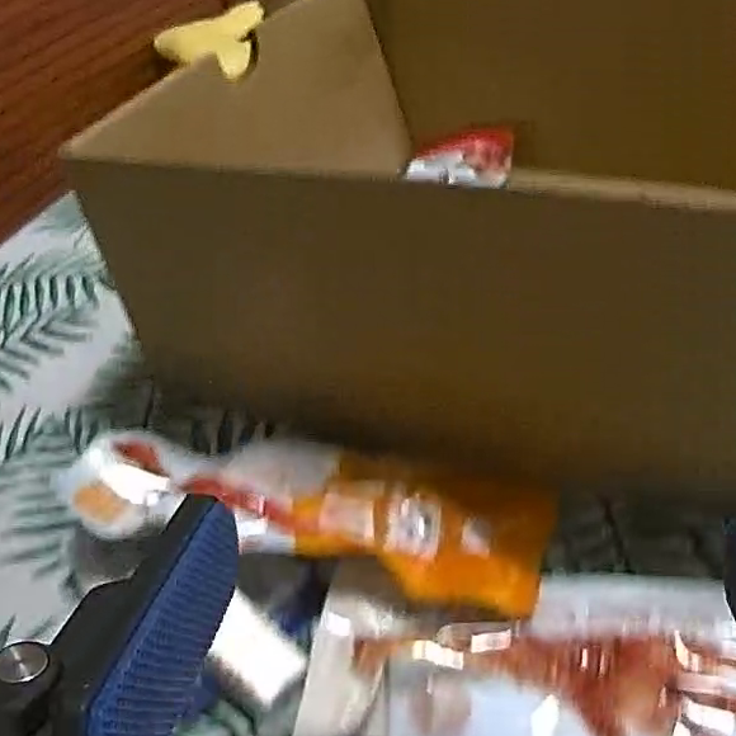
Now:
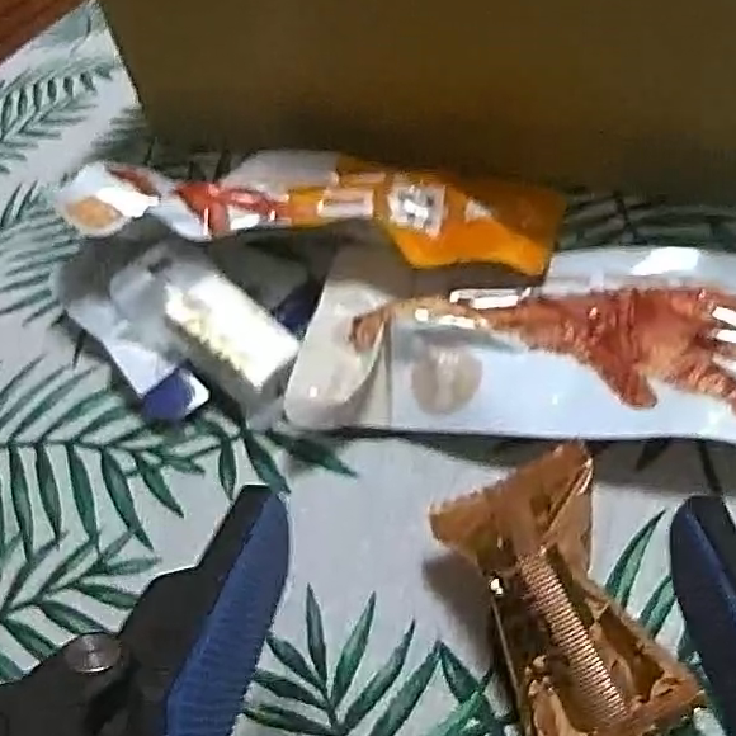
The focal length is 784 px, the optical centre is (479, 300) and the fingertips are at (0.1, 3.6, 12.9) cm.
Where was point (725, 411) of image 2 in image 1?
out of view
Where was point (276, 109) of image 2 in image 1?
[276, 383]
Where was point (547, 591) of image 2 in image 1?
out of view
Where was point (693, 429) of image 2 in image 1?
out of view
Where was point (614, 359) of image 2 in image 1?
[593, 704]
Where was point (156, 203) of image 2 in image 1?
[162, 487]
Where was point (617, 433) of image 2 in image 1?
out of view
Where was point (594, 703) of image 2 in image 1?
out of view
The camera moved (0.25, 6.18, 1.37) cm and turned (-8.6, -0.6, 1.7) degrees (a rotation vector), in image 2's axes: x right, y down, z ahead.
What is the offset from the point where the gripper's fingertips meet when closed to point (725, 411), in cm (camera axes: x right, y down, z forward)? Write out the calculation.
Match in image 1: out of view, so can't triangulate
Depth ≈ 16.5 cm
Right of the camera ≈ 5.4 cm
Down from the camera ≈ 2.4 cm
From the fingertips = (right, down, depth) − fingertips = (5.4, 2.4, 16.5) − (0.1, 3.6, 12.9) = (5.3, -1.2, 3.6) cm
Is that point where the fingertips would close? no
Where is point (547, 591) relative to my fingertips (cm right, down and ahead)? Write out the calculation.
Match in image 1: out of view, so can't triangulate
Depth ≈ 13.9 cm
Right of the camera ≈ 1.3 cm
Down from the camera ≈ 5.4 cm
From the fingertips = (right, down, depth) − fingertips = (1.3, 5.4, 13.9) − (0.1, 3.6, 12.9) = (1.2, 1.8, 1.0) cm
Is that point where the fingertips would close? no
